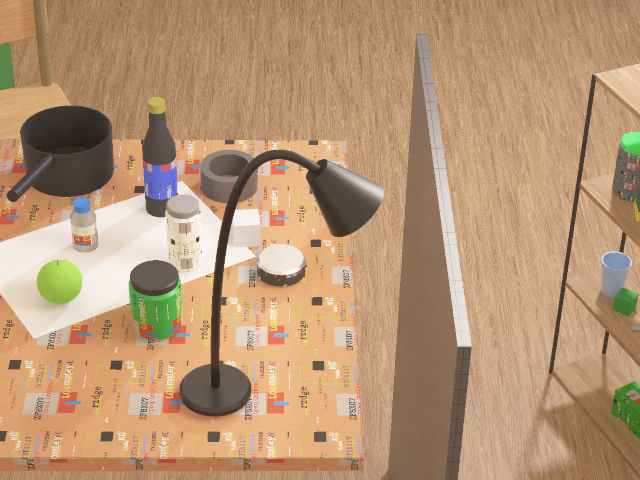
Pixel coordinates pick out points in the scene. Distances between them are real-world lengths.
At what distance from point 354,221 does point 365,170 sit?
7.920 feet

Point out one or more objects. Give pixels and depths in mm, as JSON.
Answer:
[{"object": "can", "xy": [281, 265], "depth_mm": 2664}, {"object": "pot", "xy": [65, 138], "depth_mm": 2985}]

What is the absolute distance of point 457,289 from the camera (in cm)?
230.3

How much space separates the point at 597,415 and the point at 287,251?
135.0cm

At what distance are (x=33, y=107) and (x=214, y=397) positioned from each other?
176.3 centimetres

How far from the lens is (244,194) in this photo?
2865 mm

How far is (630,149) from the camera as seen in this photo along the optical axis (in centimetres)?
340.3

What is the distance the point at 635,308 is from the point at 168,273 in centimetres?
149.0

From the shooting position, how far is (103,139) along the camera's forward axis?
116.42 inches

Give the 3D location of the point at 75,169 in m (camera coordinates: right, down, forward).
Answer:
(-0.449, -0.130, 2.837)

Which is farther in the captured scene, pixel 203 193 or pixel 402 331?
pixel 402 331

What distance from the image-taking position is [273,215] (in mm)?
2838

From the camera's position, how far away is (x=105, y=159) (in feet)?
9.434

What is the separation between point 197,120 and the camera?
4791mm

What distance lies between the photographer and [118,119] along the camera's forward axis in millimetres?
4787

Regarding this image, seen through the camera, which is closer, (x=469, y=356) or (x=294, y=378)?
(x=469, y=356)

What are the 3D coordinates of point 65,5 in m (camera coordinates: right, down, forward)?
(-0.883, -0.814, 5.358)

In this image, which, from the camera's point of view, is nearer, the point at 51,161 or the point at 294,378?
the point at 294,378
